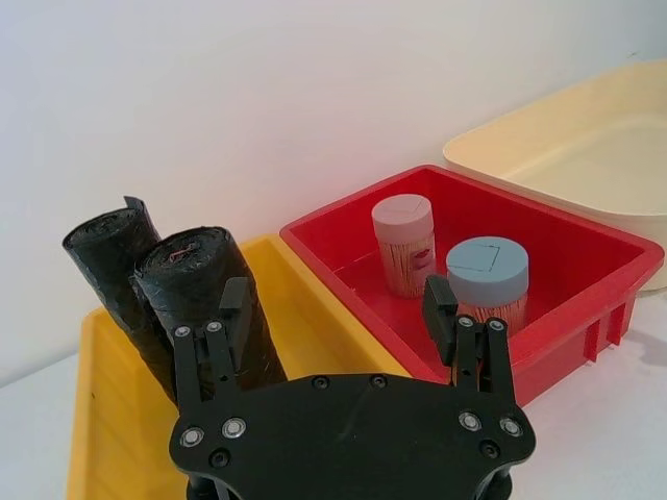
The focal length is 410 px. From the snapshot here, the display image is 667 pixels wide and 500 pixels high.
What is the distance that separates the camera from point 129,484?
252mm

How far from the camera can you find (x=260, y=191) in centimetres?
45.6

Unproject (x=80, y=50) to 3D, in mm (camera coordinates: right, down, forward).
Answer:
(-213, -172, 342)

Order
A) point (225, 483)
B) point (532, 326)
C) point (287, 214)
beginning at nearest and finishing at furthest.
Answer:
point (225, 483) < point (532, 326) < point (287, 214)

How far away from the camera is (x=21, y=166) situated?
35.5 cm

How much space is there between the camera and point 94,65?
34.9 centimetres

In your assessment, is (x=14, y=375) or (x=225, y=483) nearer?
(x=225, y=483)

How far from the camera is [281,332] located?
0.370 meters

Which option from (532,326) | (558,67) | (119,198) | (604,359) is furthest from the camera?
(558,67)

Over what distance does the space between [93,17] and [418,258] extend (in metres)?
0.336

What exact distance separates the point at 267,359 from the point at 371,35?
14.82 inches

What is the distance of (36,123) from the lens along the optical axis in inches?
13.70

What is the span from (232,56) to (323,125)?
0.118 m

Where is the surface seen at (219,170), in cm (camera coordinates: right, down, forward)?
(-12.0, -8.8, 42.9)

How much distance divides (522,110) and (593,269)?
0.882ft

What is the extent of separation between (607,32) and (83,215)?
72.4 cm

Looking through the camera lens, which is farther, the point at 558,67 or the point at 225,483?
the point at 558,67

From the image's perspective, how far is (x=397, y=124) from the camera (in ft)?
1.638

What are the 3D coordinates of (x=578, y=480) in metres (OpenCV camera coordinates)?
(0.132, 0.122, 0.219)

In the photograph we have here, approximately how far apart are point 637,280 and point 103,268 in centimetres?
30.5

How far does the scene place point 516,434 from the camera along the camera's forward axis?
9.9cm

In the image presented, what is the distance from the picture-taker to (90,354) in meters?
0.298

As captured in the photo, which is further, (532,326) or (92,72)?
(92,72)
